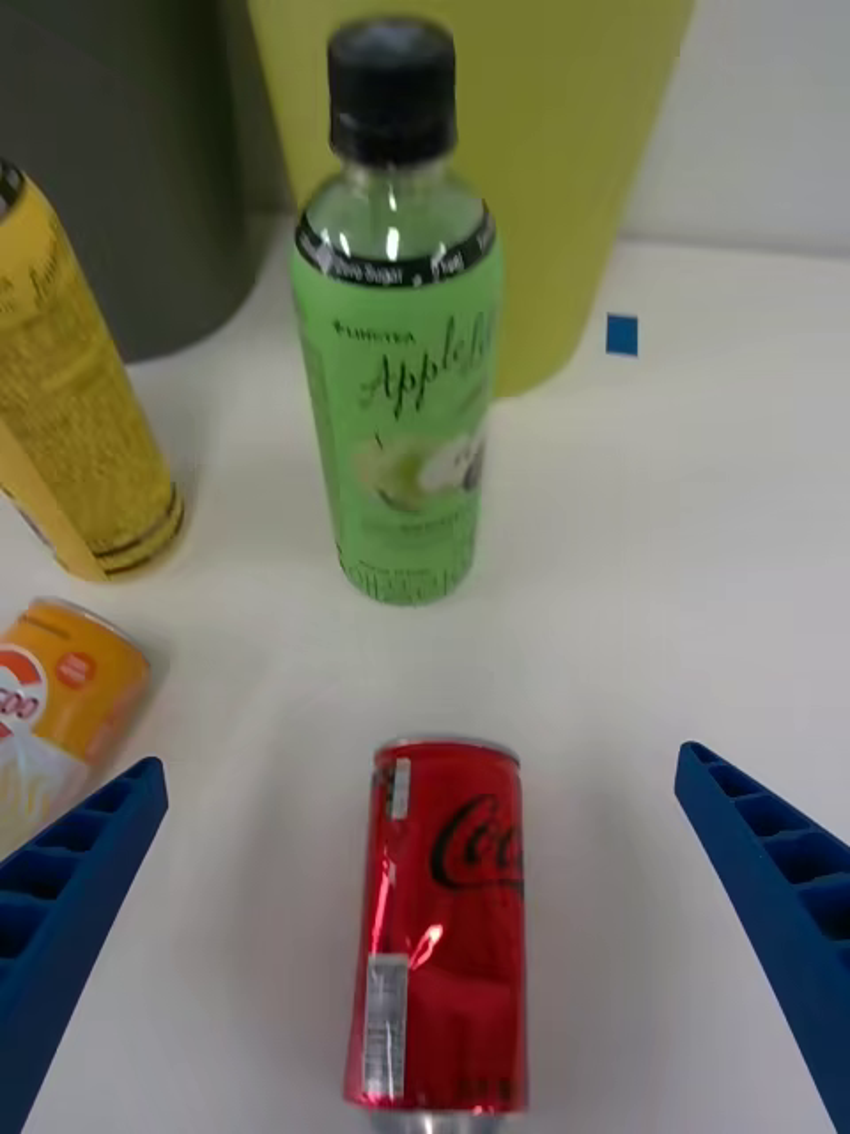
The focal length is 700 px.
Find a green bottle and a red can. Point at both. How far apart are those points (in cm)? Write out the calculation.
Green bottle: pixel (399, 390), depth ~ 20.7 cm
Red can: pixel (443, 924), depth ~ 19.1 cm
Difference in the image plane ~ 15.2 cm
Depth difference = 20.7 - 19.1 = 1.6 cm
Straight-line distance = sqrt(difference in the image plane**2 + depth difference**2) = sqrt(15.2**2 + 1.6**2) = 15.3 cm
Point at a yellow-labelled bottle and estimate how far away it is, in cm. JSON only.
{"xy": [71, 408], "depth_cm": 24.4}
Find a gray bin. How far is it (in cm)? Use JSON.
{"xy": [124, 162], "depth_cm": 31.3}
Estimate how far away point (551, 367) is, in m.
0.383
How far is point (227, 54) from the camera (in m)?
0.381
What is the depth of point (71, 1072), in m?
0.215
